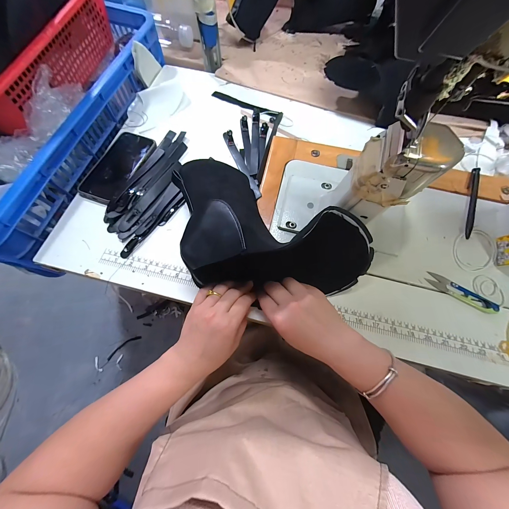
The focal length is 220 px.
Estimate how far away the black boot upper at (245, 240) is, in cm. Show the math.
Opposite edges: (181, 238), (374, 249)
Real size ≈ 26.9 cm
Apparent size = √((374 − 181)² + (249 − 238)²) = 193 px
Depth = focal length × real size ÷ apparent size = 220 × 26.9 ÷ 193 = 30.7 cm
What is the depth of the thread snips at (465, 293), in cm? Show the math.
Opposite edges: (427, 273), (500, 309)
Real size ≈ 12.7 cm
Apparent size = √((500 − 427)² + (309 − 273)²) = 81 px
Depth = focal length × real size ÷ apparent size = 220 × 12.7 ÷ 81 = 34.5 cm
